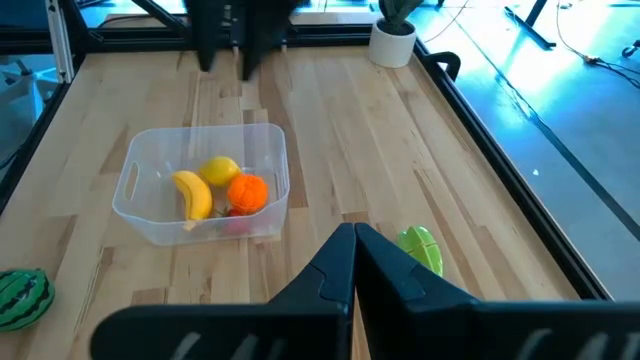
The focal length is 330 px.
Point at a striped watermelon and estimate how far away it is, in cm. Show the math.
Pixel: (27, 293)
Edges: (27, 270), (27, 325)
Span in pixels = 325 − 270 = 55 px
Physical span ≈ 5.5 cm
Depth = focal length × physical span / span in pixels = 330 × 5.5 / 55 = 33.0 cm
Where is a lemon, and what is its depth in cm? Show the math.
Pixel: (221, 169)
Edges: (209, 182), (231, 159)
Span in pixels = √((231 − 209)² + (182 − 159)²) = 32 px
Physical span ≈ 4.4 cm
Depth = focal length × physical span / span in pixels = 330 × 4.4 / 32 = 45.4 cm
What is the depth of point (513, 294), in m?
0.41
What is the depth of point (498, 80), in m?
2.56
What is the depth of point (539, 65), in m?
2.75
